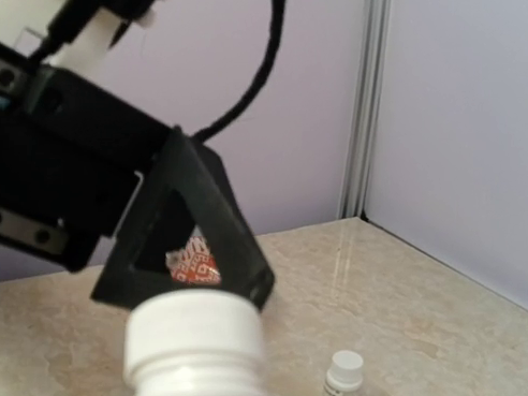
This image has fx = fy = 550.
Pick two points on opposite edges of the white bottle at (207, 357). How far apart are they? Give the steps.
Actual size ≈ 2.4 cm
Edges: (125, 357), (264, 357)
Size in pixels = 264 - 125 = 139 px
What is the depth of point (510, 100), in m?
0.694
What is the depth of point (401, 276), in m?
0.741
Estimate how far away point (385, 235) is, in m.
0.875
